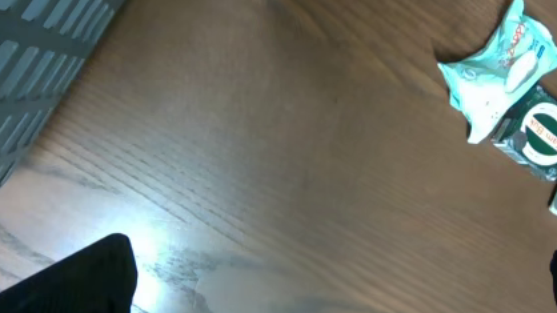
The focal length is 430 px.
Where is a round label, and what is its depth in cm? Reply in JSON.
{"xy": [545, 125], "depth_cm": 38.2}
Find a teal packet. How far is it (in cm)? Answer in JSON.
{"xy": [495, 75], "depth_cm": 36.4}
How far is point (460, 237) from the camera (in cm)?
39.2
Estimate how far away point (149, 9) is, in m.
0.329
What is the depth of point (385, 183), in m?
0.375
